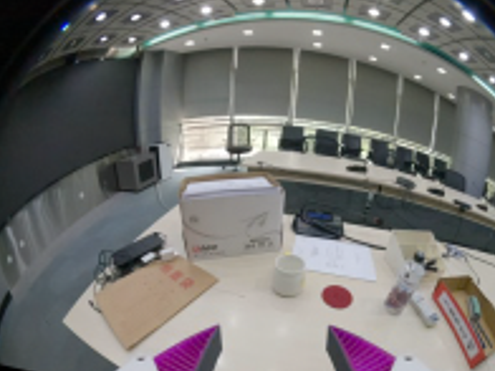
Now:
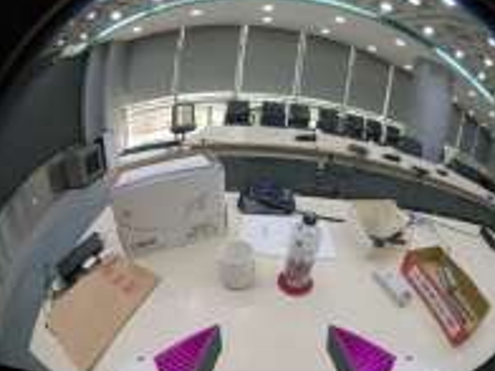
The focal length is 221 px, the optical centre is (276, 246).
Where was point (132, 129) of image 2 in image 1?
[188, 144]
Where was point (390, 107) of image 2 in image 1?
[437, 139]
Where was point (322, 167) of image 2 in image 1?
[370, 199]
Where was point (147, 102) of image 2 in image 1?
[203, 119]
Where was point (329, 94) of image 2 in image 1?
[380, 124]
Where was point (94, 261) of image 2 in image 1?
[153, 256]
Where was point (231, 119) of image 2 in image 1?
[286, 145]
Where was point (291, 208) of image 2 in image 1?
[340, 233]
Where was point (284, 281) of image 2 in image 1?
[327, 295]
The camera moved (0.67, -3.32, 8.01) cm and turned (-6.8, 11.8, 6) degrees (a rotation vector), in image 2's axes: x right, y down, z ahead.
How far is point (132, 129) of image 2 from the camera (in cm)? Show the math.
In image 1: (188, 144)
Lens distortion: too large to triangulate
Depth by eye ≈ 371.2 cm
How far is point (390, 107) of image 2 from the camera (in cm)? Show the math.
In image 1: (437, 139)
Lens distortion: too large to triangulate
Depth by eye ≈ 475.7 cm
